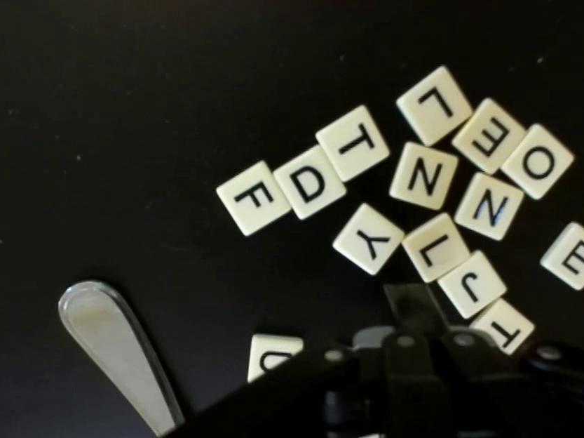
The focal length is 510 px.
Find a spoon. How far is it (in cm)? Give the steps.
Position in the image: (120, 355)
Endpoints: (104, 373), (147, 336)
Apparent size = sqrt((147 - 104)^2 + (373 - 336)^2) = 57 px
Physical size ≈ 2.1 cm
Depth = focal length * physical size / apparent size = 510 * 2.1 / 57 = 18.8 cm
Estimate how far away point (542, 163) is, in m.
0.175
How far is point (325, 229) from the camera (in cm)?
17.8
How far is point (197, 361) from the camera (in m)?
0.187
